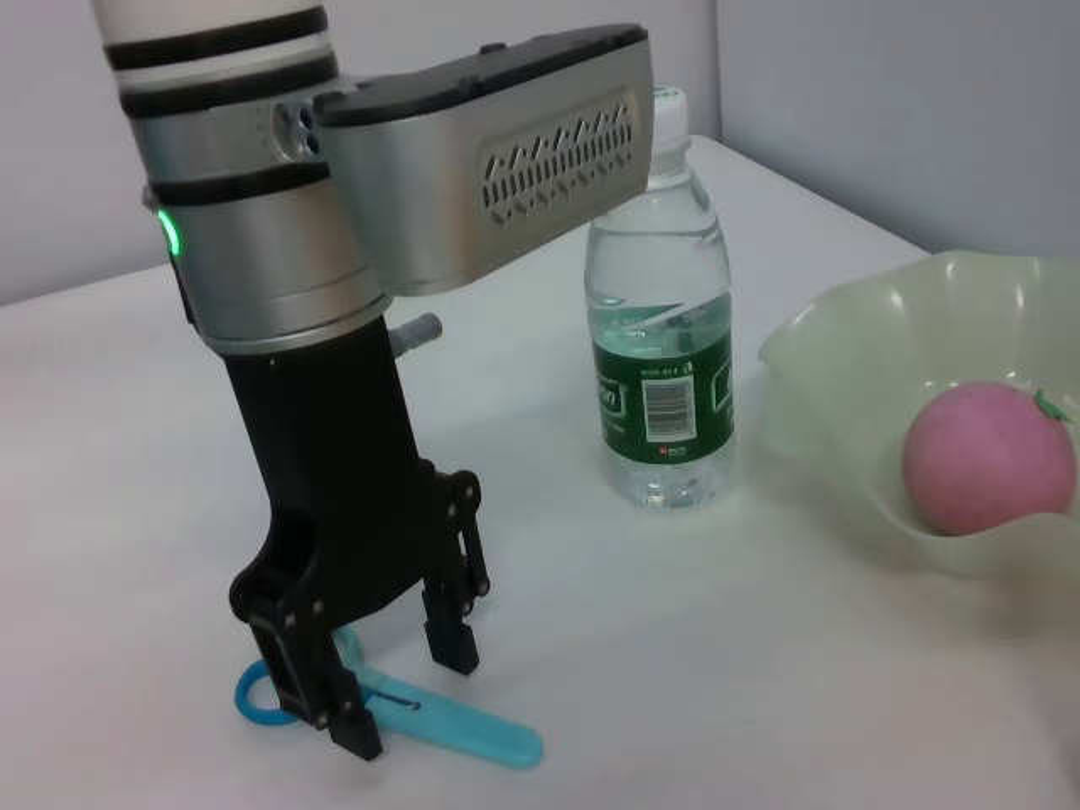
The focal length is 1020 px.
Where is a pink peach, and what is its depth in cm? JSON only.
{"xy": [988, 458], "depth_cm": 38.6}
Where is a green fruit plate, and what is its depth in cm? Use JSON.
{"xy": [844, 361], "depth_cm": 48.7}
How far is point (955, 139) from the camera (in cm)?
61.6
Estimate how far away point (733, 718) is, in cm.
36.2
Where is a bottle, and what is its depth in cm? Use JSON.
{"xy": [662, 361], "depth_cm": 41.6}
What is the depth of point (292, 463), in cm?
28.6
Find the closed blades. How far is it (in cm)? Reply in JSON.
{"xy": [458, 731], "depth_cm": 36.5}
